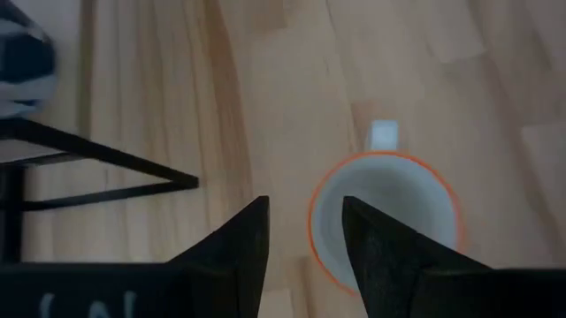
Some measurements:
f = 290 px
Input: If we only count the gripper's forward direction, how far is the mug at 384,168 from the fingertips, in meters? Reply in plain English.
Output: The gripper's remaining advance to be level with the mug at 384,168 is 0.066 meters.
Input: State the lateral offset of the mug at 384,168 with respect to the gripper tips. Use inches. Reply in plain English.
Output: Measured left/right from the fingertips, the mug at 384,168 sits 2.0 inches right.
